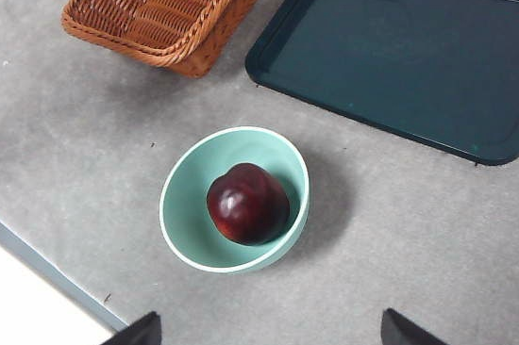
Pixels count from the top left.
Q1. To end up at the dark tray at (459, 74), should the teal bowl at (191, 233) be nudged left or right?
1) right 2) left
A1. 1

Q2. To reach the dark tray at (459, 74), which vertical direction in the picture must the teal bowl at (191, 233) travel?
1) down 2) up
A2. 2

